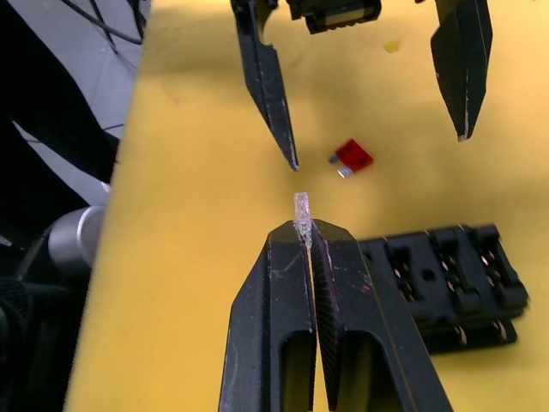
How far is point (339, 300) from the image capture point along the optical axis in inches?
2.51

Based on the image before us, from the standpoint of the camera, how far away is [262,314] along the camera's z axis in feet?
0.206

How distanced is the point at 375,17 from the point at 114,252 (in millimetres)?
169

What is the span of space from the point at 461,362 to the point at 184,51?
9.67 inches

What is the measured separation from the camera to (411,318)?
0.063 m

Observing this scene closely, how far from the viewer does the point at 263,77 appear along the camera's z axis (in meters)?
0.134

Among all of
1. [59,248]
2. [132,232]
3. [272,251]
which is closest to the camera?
[272,251]

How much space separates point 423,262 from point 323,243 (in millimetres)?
68

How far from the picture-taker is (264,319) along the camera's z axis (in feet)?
0.203

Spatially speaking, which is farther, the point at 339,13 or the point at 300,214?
the point at 339,13

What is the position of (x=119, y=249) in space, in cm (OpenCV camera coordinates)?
(-7.8, 2.3, 16.9)

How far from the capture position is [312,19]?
0.151 m

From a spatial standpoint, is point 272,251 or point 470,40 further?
point 470,40

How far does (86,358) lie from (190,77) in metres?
0.174

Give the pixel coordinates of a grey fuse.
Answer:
[300,209]

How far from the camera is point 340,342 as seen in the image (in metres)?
0.060

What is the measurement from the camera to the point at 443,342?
0.124 m

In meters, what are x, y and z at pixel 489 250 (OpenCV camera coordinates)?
(0.085, 0.018, 0.129)
